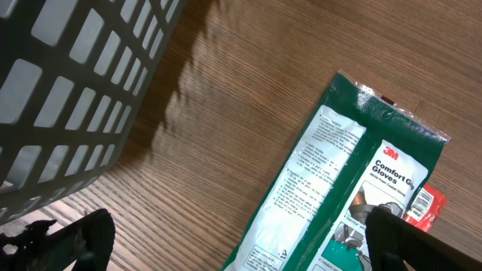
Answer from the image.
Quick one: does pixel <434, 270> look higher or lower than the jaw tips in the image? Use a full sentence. In the image, pixel <434, 270> appears lower than the jaw tips.
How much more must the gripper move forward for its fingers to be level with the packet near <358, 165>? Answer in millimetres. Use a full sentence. The approach-axis offset between the TCP and the packet near <358, 165> is 137 mm.
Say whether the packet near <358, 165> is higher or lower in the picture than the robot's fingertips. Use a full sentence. The packet near <358, 165> is higher in the picture.
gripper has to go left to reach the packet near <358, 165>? nope
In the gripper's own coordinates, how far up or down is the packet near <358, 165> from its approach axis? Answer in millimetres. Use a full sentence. The up/down offset of the packet near <358, 165> from the tool axis, in gripper coordinates, is 63 mm down.
